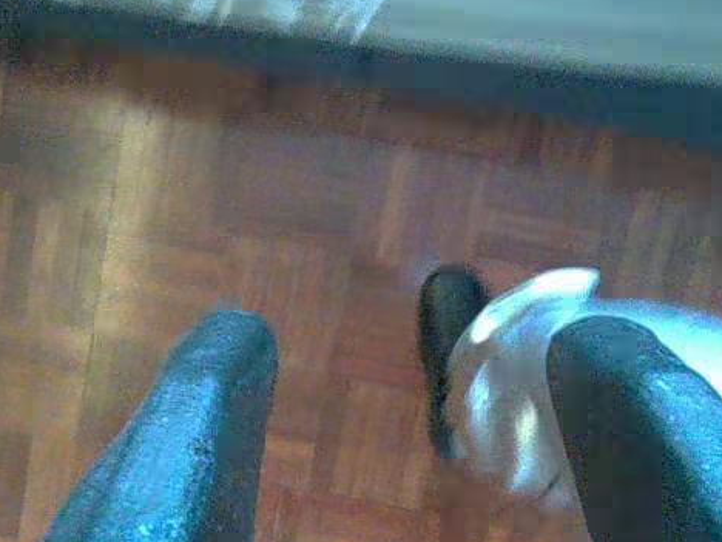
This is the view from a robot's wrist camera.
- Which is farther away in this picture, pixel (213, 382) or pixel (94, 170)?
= pixel (94, 170)
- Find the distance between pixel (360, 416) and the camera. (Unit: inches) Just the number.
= 25.4
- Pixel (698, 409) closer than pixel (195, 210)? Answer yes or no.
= yes
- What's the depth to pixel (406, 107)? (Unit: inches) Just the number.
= 24.6
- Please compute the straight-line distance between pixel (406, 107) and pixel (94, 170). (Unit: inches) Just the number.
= 12.6
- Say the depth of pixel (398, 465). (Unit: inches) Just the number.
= 25.5
